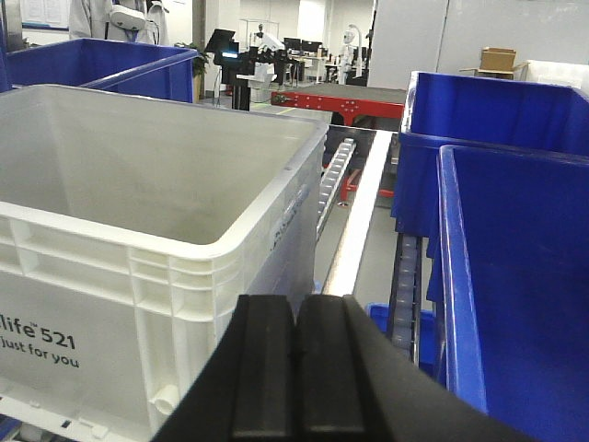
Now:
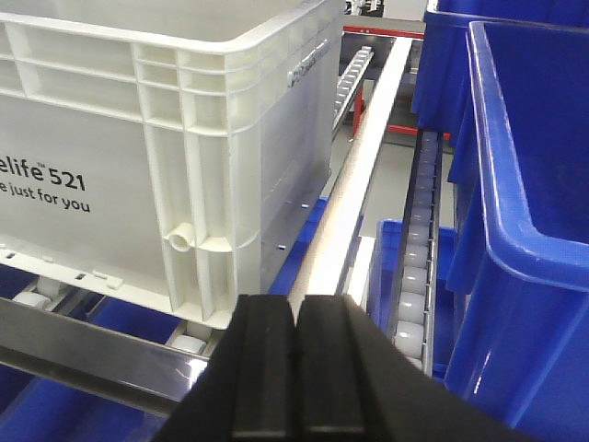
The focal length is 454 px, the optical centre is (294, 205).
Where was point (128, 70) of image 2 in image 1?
[122, 263]
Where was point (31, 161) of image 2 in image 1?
[24, 321]
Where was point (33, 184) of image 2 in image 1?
[24, 340]
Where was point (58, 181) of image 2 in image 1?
[49, 339]
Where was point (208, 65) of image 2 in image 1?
[196, 267]
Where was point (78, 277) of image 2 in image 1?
[64, 425]
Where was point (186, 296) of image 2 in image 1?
out of view
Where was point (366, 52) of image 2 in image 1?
[349, 145]
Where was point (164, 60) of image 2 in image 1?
[156, 261]
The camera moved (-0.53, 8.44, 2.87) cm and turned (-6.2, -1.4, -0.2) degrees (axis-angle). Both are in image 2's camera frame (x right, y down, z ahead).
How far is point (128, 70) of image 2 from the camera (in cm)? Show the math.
Same point in image 1: (122, 263)
Lens distortion: small
Without the rotation = (122, 263) rotated by (6.2, 1.4, 0.2) degrees = (136, 213)
Shift in y = 213 - 70 = 143 px
Pixels from centre = 213 - 205 = 8 px
Depth = (focal length × move down - pixels from centre × move ahead) / shift = (454 × 8.44 - 8 × 2.87) / 143 = (3831.76 - 22.96) / 143 = 3808.8 / 143 = 26.6 cm
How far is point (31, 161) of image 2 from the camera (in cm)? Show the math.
Same point in image 1: (24, 321)
Lens distortion: small
Without the rotation = (24, 321) rotated by (6.2, 1.4, 0.2) degrees = (44, 268)
Shift in y = 268 - 161 = 107 px
Pixels from centre = 268 - 205 = 63 px
Depth = (focal length × move down - pixels from centre × move ahead) / shift = (454 × 8.44 - 63 × 2.87) / 107 = (3831.76 - 180.81) / 107 = 3650.95 / 107 = 34.1 cm
